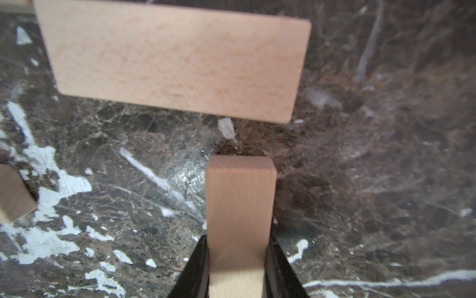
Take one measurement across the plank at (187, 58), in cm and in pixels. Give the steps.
Real size ≈ 9.0 cm
Endpoints: (44, 41), (300, 72)
Apparent size = √((300 − 44)² + (72 − 41)²) = 258 px
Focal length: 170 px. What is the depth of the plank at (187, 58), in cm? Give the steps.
Distance from the camera = focal length × real size ÷ apparent size = 170 × 9.0 ÷ 258 = 5.9 cm
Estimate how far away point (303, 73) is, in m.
0.066
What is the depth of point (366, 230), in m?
0.091
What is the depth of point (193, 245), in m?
0.109
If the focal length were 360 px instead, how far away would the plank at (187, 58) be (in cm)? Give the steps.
Distance from the camera = focal length × real size ÷ apparent size = 360 × 9.0 ÷ 258 = 12.6 cm
